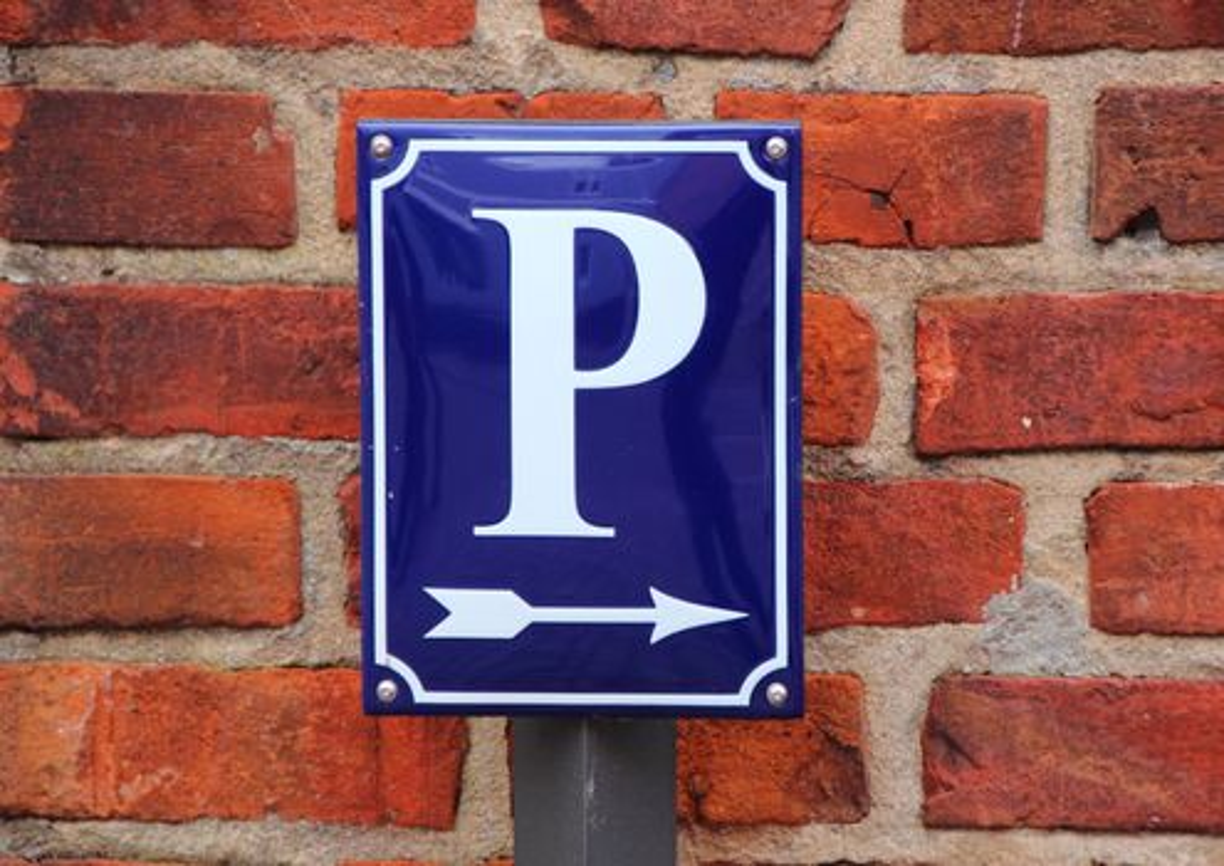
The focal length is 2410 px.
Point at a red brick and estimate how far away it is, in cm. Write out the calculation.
Location: (468, 112)
Endpoints: (337, 139), (654, 95)
Size in the image = sqrt((654 - 337)**2 + (139 - 95)**2) = 320 px
True size ~ 12.4 cm
Depth = focal length * true size / size in the image = 2410 * 12.4 / 320 = 93.4 cm
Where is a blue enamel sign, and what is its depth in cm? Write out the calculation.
Location: (582, 419)
Endpoints: (572, 127), (587, 711)
Size in the image = sqrt((587 - 572)**2 + (711 - 127)**2) = 584 px
True size ~ 19.3 cm
Depth = focal length * true size / size in the image = 2410 * 19.3 / 584 = 79.6 cm
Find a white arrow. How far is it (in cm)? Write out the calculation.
Location: (522, 614)
Endpoints: (433, 627), (745, 614)
Size in the image = sqrt((745 - 433)**2 + (627 - 614)**2) = 312 px
True size ~ 10.3 cm
Depth = focal length * true size / size in the image = 2410 * 10.3 / 312 = 79.6 cm
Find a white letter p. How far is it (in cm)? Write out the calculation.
Location: (557, 355)
Endpoints: (525, 533), (619, 214)
Size in the image = sqrt((619 - 525)**2 + (533 - 214)**2) = 333 px
True size ~ 10.9 cm
Depth = focal length * true size / size in the image = 2410 * 10.9 / 333 = 78.9 cm
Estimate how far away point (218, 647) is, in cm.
94.6
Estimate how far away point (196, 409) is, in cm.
93.9
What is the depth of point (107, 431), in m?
0.941
